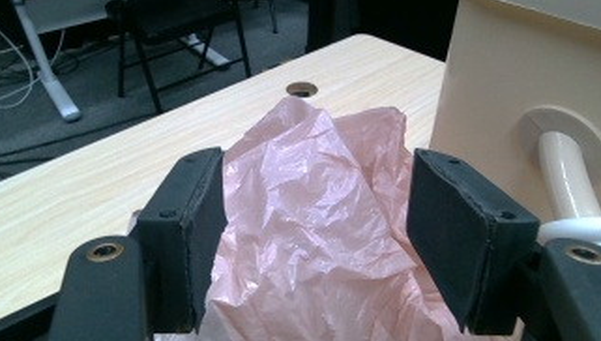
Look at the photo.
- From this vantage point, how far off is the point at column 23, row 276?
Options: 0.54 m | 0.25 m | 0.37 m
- 0.37 m
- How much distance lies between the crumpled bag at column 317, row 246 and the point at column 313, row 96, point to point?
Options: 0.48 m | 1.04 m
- 0.48 m
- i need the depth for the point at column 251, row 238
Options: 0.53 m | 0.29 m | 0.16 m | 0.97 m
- 0.16 m
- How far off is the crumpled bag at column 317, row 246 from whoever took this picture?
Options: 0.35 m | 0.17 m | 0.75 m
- 0.17 m
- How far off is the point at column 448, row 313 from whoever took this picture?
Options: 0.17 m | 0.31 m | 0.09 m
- 0.17 m
